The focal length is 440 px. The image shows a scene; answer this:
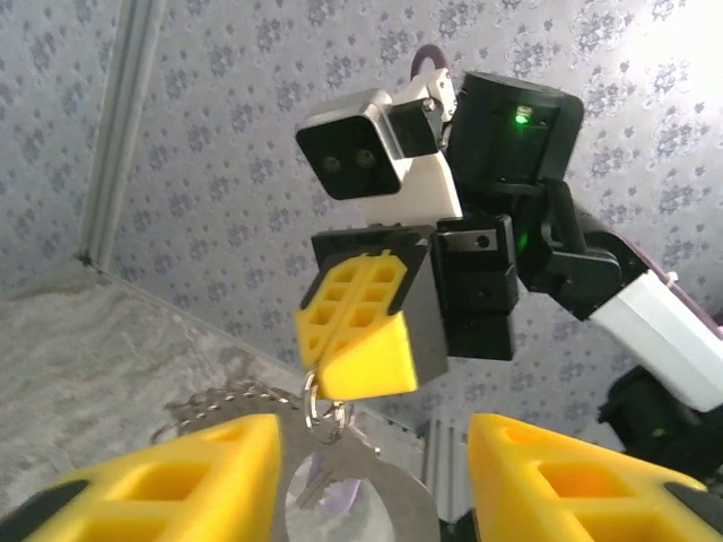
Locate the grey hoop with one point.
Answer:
[401, 489]

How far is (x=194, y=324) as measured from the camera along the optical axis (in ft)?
2.602

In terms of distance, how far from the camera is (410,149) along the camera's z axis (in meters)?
0.195

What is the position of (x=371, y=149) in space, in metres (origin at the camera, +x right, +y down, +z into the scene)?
(0.002, -0.053, 0.191)

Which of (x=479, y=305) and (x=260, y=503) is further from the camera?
(x=479, y=305)

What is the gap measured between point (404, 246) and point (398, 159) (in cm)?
3.9

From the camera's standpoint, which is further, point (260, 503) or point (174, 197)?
point (174, 197)

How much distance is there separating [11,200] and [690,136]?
95.2 centimetres

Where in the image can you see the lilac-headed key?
(337, 497)

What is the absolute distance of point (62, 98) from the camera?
24.32 inches

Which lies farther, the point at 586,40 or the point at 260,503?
the point at 586,40

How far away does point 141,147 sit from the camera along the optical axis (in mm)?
755

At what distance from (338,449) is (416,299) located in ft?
0.212

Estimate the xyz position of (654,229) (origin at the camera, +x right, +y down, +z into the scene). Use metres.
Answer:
(0.434, -0.063, 0.663)

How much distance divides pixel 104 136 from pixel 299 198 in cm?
33.7

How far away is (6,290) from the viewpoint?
0.684 metres

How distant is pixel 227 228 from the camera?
79.2 centimetres

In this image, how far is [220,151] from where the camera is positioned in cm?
73.5

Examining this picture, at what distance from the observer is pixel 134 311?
0.756m
